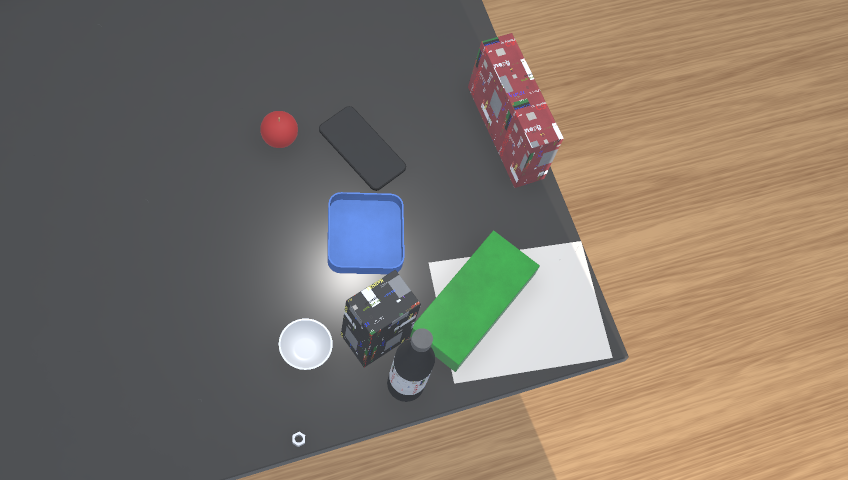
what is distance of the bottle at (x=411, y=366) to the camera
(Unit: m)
1.65
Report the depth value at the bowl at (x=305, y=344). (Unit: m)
1.81
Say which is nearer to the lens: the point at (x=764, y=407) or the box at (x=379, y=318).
box at (x=379, y=318)
